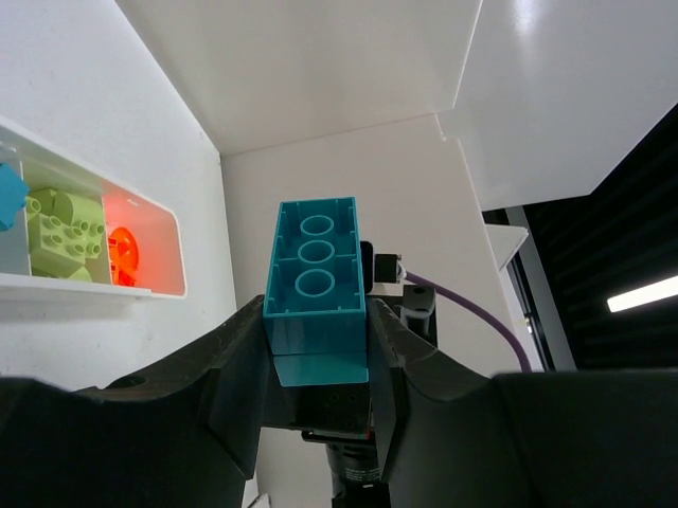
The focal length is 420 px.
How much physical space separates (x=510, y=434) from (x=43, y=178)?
35.4 cm

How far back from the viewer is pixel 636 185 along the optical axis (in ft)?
8.763

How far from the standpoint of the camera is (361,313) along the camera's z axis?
5.00 inches

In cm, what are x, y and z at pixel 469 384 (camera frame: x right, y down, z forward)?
(2.3, 2.2, 7.2)

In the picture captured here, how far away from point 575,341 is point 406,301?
382.1cm

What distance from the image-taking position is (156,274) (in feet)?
1.434

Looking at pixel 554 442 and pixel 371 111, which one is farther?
pixel 371 111

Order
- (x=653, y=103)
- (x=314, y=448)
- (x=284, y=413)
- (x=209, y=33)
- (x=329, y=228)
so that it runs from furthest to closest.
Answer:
(x=653, y=103) → (x=314, y=448) → (x=209, y=33) → (x=284, y=413) → (x=329, y=228)

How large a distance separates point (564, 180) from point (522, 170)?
21.1 centimetres

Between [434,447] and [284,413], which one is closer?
[434,447]

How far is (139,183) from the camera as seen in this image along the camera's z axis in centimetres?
51.2

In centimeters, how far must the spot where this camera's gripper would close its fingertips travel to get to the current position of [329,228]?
3.1

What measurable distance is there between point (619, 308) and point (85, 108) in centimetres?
336.2

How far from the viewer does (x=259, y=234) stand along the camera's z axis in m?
0.908

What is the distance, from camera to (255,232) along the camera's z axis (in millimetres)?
910

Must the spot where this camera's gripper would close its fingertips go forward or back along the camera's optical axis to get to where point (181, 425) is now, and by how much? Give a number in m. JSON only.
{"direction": "back", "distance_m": 0.091}

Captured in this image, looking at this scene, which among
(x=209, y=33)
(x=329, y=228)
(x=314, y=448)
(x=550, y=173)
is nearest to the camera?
(x=329, y=228)

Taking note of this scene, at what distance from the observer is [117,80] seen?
0.504 m

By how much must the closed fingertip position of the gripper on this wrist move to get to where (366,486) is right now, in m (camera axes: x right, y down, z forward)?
(0.024, 0.150, 0.153)

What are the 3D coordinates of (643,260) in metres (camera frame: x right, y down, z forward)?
(1.985, 0.006, 2.689)

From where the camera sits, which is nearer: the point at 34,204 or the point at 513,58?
the point at 34,204

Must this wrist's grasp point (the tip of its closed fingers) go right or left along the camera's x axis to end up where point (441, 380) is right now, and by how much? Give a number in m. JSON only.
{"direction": "right", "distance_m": 0.024}

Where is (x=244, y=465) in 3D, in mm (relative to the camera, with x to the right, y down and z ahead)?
(-23, 48, 96)

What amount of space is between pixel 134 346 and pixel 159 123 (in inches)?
13.77

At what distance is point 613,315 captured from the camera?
3107 mm

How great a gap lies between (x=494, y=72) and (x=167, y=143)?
0.668 meters

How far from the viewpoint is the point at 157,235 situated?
17.49 inches
